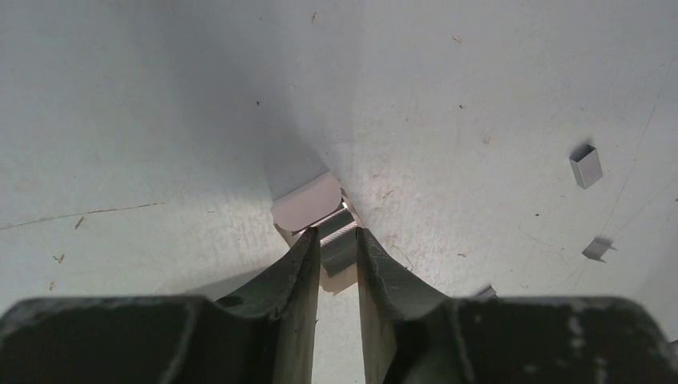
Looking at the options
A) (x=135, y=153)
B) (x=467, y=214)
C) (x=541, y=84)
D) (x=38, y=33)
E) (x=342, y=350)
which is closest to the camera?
(x=38, y=33)

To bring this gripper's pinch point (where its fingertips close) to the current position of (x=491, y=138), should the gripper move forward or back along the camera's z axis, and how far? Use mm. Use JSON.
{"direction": "forward", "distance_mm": 19}

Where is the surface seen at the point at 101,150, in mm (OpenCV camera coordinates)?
(-83, -15, 119)

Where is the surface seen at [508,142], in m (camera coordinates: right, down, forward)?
(0.085, -0.026, 0.173)

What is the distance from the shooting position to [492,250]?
21.7 centimetres

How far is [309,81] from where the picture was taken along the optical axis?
0.13 meters

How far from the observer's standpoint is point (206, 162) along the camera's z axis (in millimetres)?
132

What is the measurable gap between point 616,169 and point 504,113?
108 mm

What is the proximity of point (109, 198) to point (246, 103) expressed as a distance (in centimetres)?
6.3

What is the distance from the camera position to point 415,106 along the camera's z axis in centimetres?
14.6

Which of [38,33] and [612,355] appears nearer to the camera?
[612,355]

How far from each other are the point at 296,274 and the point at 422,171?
9.6cm

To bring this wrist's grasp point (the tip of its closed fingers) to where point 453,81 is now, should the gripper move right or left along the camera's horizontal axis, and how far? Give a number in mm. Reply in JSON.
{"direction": "right", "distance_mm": 49}

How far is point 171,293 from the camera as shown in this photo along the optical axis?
6.32 inches

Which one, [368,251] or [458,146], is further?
[458,146]

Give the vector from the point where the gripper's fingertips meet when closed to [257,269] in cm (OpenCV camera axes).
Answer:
(-4.0, 2.0, 1.9)

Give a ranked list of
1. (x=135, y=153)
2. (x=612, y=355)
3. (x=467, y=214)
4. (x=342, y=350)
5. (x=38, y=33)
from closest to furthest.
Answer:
(x=612, y=355) → (x=38, y=33) → (x=135, y=153) → (x=467, y=214) → (x=342, y=350)

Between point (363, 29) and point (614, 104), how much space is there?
14.9cm

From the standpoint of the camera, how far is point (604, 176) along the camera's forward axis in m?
0.21

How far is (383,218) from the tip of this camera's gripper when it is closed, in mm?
35

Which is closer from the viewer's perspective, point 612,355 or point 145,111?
point 612,355

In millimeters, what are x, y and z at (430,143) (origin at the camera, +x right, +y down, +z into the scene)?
(42, -23, 159)

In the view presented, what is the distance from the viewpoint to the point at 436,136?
0.517 feet

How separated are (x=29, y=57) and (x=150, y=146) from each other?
40 mm

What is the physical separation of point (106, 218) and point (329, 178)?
0.09 m

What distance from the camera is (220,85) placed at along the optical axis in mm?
119

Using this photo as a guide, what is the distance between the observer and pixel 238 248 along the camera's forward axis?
15.8cm
